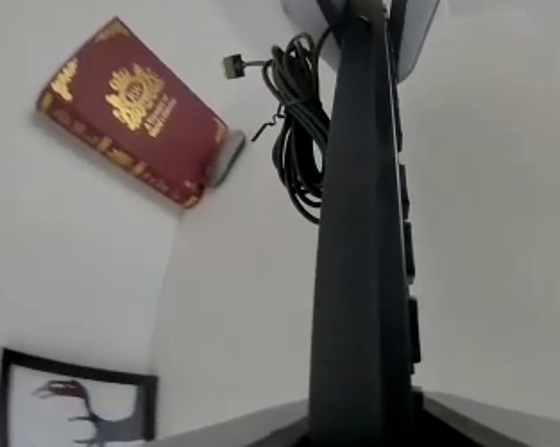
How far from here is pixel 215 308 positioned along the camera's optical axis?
0.324 m

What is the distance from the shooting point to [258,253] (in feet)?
1.035

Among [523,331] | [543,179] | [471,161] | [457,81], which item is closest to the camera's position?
[523,331]

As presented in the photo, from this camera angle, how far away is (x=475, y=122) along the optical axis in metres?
0.212

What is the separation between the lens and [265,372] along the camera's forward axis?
0.790 feet

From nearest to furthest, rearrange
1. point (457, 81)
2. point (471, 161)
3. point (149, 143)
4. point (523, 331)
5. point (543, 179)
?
point (523, 331)
point (543, 179)
point (471, 161)
point (457, 81)
point (149, 143)

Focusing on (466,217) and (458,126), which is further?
(458,126)

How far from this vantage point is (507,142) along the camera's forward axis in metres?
0.182

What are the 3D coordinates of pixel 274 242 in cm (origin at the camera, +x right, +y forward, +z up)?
(-0.6, 30.5, -2.1)

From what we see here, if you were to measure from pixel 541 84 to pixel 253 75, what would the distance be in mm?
664

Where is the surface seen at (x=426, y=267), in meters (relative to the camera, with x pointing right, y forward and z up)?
(0.112, 0.186, -0.033)

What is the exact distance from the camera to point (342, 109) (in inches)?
4.24

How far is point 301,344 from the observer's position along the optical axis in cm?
22.8

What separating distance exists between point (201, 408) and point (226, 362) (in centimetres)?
6.9

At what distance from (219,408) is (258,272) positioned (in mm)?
154

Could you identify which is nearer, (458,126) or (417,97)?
(458,126)

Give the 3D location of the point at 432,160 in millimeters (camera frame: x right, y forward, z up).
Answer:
(138, 224, 64)

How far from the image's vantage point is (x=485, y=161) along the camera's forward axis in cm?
18.9

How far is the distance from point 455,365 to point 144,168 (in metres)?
0.444

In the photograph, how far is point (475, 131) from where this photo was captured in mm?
208

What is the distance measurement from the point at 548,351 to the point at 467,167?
0.166 m

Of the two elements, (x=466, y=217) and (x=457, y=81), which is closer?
(x=466, y=217)

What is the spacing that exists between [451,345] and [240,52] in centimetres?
77.2
